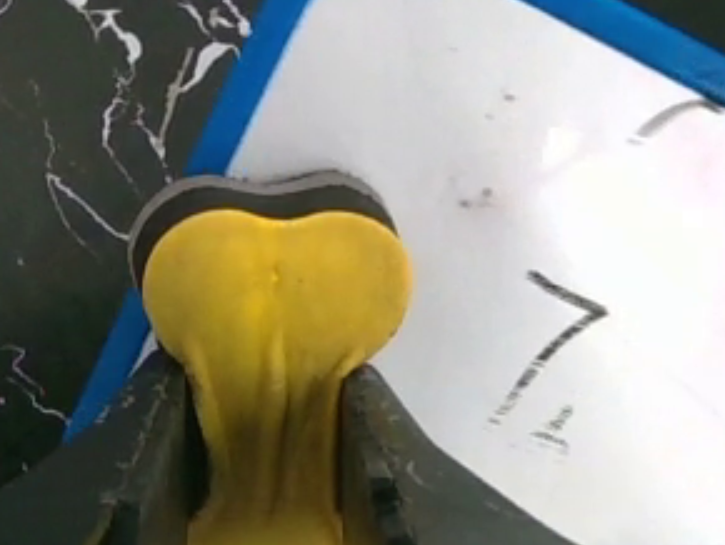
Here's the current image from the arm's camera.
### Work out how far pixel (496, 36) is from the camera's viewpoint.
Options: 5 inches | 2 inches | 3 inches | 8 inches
5 inches

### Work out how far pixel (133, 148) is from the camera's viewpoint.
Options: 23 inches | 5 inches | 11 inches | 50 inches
11 inches

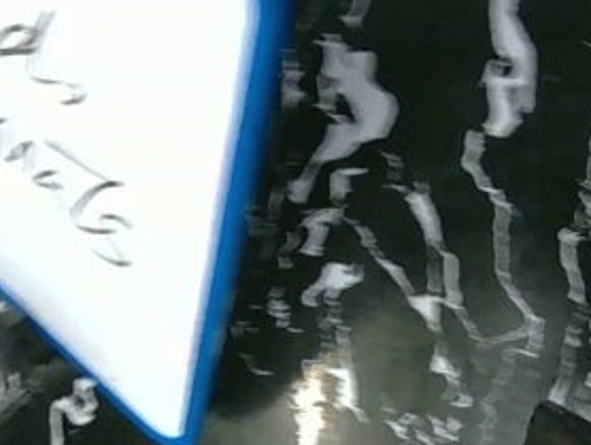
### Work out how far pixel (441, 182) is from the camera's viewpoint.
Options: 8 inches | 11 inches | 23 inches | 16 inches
11 inches

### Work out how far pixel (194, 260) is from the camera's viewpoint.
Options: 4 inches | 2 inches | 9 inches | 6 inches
9 inches

